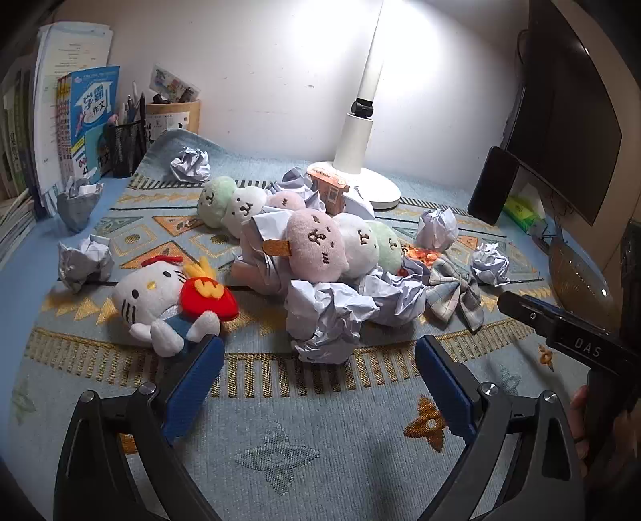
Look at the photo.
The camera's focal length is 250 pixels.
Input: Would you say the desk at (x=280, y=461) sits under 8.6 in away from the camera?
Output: yes
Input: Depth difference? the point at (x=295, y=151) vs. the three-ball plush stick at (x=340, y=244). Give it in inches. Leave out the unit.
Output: 10.0
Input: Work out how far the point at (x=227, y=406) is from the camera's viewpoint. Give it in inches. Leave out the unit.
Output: 4.5
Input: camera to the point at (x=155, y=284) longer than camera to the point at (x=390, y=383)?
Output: no
